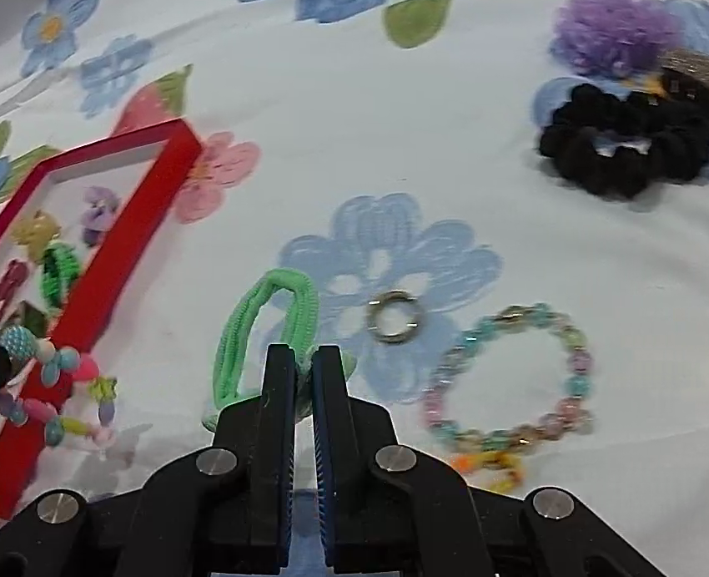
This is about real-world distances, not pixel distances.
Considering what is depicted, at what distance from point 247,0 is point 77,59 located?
0.23m

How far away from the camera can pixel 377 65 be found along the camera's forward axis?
1.062ft

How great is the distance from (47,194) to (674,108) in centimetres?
49.3

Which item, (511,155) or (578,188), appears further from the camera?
(511,155)

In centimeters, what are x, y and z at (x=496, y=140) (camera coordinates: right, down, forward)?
(7.6, -7.5, 25.5)

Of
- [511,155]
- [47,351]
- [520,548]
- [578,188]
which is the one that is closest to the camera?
[520,548]

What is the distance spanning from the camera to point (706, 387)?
0.16 metres

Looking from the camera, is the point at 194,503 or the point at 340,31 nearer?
the point at 194,503

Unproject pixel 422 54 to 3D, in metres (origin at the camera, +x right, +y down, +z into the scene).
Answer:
(0.048, -0.154, 0.316)

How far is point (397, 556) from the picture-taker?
0.07 metres

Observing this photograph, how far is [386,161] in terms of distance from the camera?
275 millimetres

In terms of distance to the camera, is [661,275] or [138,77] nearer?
[661,275]

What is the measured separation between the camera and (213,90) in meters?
0.38

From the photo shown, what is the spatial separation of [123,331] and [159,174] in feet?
0.36

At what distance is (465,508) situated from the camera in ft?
0.23

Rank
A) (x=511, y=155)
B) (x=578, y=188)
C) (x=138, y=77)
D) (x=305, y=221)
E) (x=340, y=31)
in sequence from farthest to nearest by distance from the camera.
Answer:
(x=138, y=77)
(x=340, y=31)
(x=305, y=221)
(x=511, y=155)
(x=578, y=188)

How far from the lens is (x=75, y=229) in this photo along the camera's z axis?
36.0 centimetres

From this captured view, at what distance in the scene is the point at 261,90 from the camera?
0.35m

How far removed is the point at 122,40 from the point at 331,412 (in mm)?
548

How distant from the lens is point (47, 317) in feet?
0.99

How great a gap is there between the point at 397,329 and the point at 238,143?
18.9 cm

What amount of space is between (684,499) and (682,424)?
30 mm

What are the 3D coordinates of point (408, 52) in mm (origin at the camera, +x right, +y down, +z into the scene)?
(39, -158, 321)
